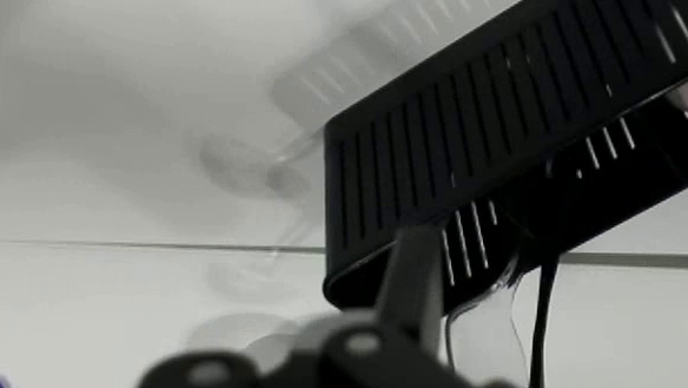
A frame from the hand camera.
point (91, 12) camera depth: 0.424 m
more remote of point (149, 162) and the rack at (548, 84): Point (149, 162)
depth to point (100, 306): 0.592 m
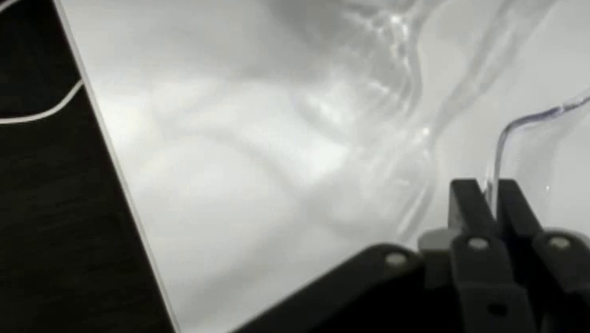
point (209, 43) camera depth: 0.257 m
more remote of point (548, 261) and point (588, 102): Point (588, 102)
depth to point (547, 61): 0.272 m
